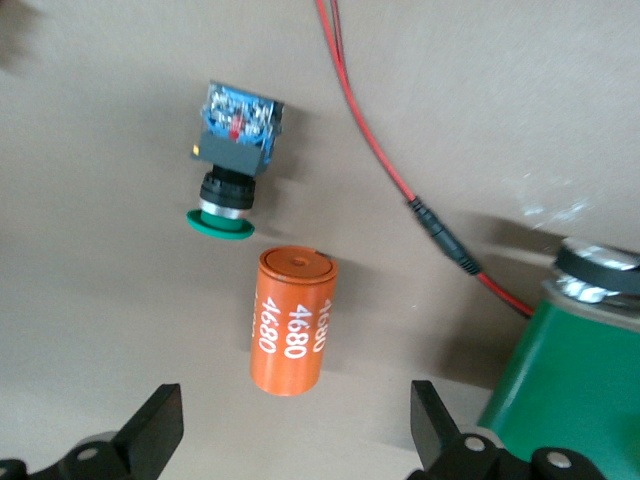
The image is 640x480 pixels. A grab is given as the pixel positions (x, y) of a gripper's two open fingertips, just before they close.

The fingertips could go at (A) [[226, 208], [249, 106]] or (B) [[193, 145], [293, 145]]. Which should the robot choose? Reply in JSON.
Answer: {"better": "B", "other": "too_narrow"}

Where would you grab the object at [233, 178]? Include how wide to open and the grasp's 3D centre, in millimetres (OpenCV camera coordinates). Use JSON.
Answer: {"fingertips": [[186, 143], [287, 176]], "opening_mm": 61, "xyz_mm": [-49, -48, 220]}

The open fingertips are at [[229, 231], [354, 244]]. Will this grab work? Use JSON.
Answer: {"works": false, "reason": "slips"}

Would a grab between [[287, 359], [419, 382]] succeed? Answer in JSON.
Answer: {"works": false, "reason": "finger_hits_object"}

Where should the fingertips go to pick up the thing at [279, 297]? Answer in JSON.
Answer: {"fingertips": [[243, 303], [346, 321]]}

